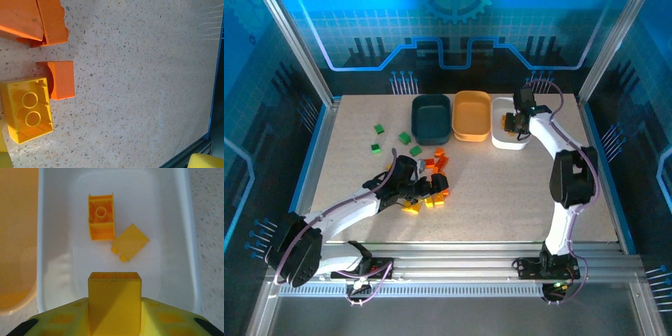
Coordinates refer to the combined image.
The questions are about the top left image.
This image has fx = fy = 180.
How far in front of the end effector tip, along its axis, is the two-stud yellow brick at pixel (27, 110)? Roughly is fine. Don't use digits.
Fifty-three millimetres
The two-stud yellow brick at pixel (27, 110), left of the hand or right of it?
Left
